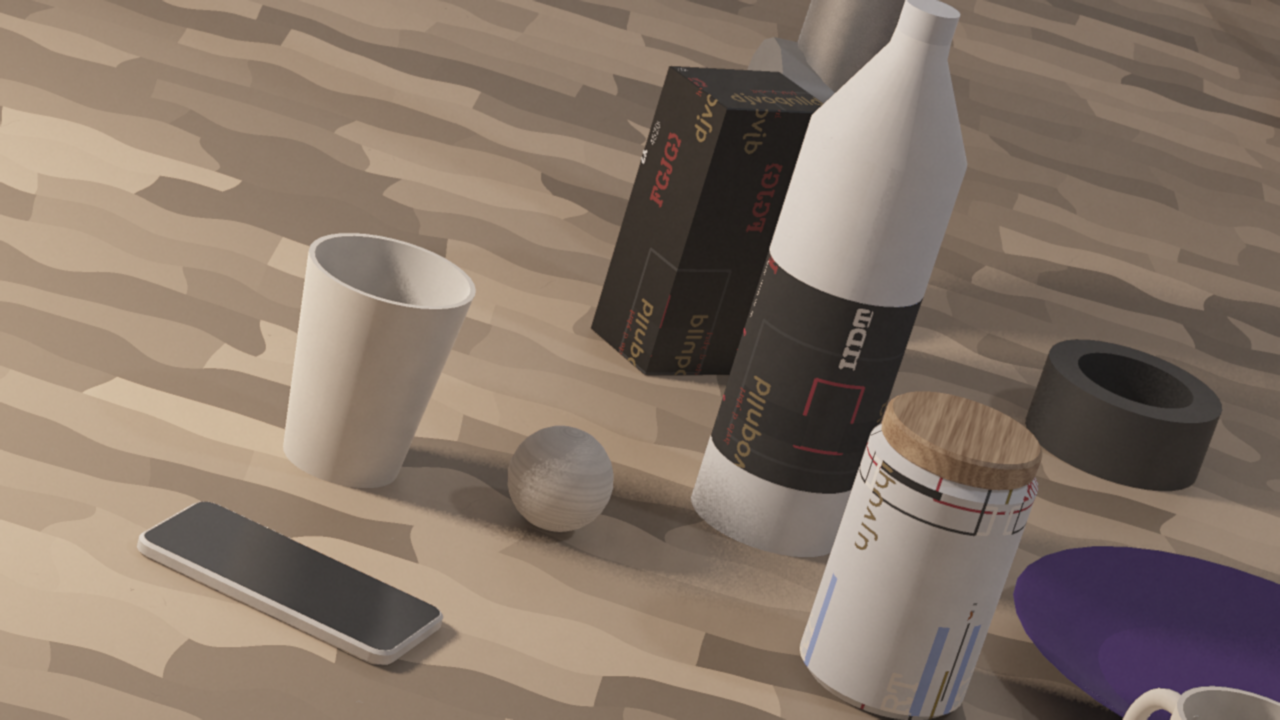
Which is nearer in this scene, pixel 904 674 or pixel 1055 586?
pixel 904 674

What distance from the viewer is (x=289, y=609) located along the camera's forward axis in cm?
176.0

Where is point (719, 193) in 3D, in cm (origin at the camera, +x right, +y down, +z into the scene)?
(4.7, -9.8, 214.1)

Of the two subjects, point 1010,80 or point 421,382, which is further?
point 1010,80

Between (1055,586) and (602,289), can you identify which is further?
(602,289)

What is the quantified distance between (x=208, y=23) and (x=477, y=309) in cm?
45.0

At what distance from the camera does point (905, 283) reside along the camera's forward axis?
1945 millimetres

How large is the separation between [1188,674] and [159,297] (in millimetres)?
621

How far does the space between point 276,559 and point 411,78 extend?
0.812 meters

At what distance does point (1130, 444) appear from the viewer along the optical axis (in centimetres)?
222.2

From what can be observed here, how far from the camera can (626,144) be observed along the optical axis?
8.394 feet

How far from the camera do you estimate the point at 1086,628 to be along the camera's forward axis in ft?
6.573

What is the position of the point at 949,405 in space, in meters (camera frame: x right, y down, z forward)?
(0.158, 0.023, 1.854)

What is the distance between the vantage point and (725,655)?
73.44 inches

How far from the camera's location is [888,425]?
5.980ft

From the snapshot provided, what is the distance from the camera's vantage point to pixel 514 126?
2527mm

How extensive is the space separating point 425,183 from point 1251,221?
29.58 inches
